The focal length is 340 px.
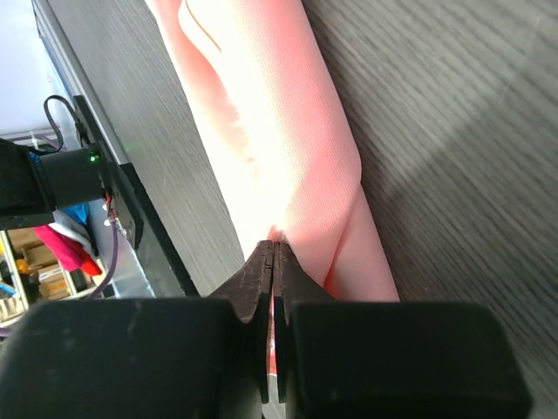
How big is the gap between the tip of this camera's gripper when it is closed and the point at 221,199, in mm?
61

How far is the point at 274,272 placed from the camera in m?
0.11

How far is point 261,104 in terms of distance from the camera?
11.2 centimetres

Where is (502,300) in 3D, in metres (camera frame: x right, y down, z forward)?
(0.056, 0.023, 0.086)

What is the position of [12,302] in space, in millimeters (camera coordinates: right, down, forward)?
(-2327, 811, 2937)

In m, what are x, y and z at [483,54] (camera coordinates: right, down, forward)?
(0.044, -0.033, 0.073)

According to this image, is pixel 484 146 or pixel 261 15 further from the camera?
pixel 261 15

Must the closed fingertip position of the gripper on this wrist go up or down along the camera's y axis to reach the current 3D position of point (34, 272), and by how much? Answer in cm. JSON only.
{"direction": "down", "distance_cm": 54.4}

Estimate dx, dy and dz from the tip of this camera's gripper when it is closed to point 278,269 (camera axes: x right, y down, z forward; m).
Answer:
(0.002, 0.001, -0.040)

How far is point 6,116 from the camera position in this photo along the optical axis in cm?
61.4

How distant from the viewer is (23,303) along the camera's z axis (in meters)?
2.94

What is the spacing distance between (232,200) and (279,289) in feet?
0.28

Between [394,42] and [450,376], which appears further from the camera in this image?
[394,42]

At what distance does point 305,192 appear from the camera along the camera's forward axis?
0.11 meters

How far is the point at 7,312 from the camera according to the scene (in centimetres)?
290.2

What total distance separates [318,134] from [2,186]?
350 mm

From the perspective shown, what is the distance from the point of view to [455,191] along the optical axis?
8.7 cm

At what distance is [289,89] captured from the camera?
10.7cm

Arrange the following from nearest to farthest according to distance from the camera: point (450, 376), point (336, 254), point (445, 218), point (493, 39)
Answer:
point (450, 376), point (493, 39), point (445, 218), point (336, 254)

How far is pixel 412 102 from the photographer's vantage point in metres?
0.09

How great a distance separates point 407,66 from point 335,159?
0.105ft

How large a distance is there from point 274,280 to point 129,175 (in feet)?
0.97

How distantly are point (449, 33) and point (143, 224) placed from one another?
348 mm

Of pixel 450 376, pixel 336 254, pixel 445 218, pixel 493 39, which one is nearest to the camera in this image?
pixel 450 376

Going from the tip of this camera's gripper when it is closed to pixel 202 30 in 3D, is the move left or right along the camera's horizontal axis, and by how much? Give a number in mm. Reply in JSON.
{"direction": "left", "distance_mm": 29}

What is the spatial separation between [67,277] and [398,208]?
339.8 centimetres
